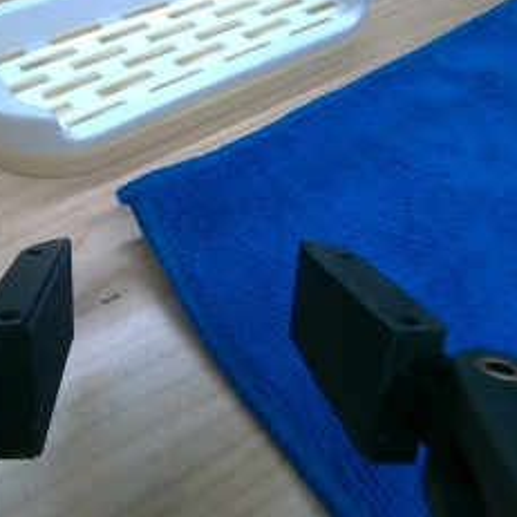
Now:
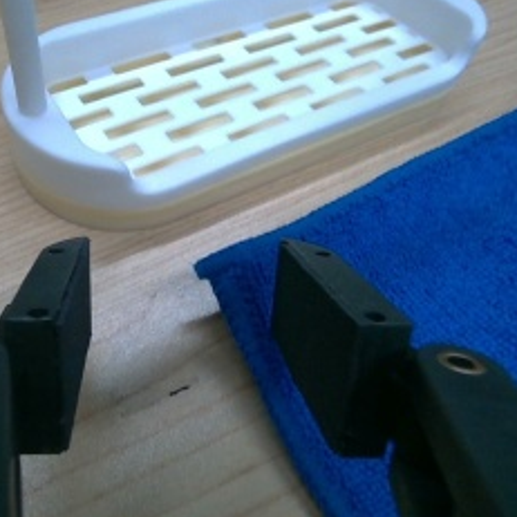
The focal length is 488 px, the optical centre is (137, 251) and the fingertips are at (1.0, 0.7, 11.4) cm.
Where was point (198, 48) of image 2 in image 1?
[126, 18]
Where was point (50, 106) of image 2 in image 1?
out of view
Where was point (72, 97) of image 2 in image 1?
[13, 67]
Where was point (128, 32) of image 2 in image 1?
[60, 7]
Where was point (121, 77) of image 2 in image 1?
[57, 47]
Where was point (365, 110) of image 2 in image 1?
[272, 59]
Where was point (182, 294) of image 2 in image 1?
[114, 223]
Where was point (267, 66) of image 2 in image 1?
[187, 29]
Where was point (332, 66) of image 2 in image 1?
[245, 24]
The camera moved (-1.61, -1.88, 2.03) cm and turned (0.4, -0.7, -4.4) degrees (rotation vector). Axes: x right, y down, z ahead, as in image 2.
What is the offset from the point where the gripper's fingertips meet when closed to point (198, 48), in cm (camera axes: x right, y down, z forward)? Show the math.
In image 1: (126, 18)
Lens distortion: small
Corrected for the turn = (126, 18) rotated by (-0.4, 0.7, 4.4) degrees = (150, 22)
Disparity in x = 150 - 198 = -48 px
Pixels from centre = 150 - 137 = 13 px
Depth = (focal length * move right - pixels from centre * move ahead) / disparity = (488 * (-1.61) - 13 * 2.03) / (-48) = (-785.68 - 26.39) / (-48) = -812.07 / (-48) = 16.9 cm
Right of the camera = (x - centre x) * depth / focal length = (198 - 137) * 16.9 / 488 = 2.1 cm
Down from the camera = (y - centre y) * depth / focal length = (48 - 251) * 16.9 / 488 = -7.0 cm
Offset = (right, down, depth) - fingertips = (2.1, -7.0, 16.9) - (1.0, 0.7, 11.4) = (1.1, -7.7, 5.5) cm
If I closed now, would that point be between the fingertips? no
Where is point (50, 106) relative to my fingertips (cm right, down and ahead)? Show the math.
In image 1: out of view, so can't triangulate
Estimated depth ≈ 12.8 cm
Right of the camera = (x - centre x) * depth / focal length = (50 - 137) * 12.8 / 488 = -2.3 cm
Down from the camera = (y - centre y) * depth / focal length = (106 - 251) * 12.8 / 488 = -3.8 cm
Offset = (right, down, depth) - fingertips = (-2.3, -3.8, 12.8) - (1.0, 0.7, 11.4) = (-3.3, -4.5, 1.4) cm
If I closed now, would that point be between the fingertips? no
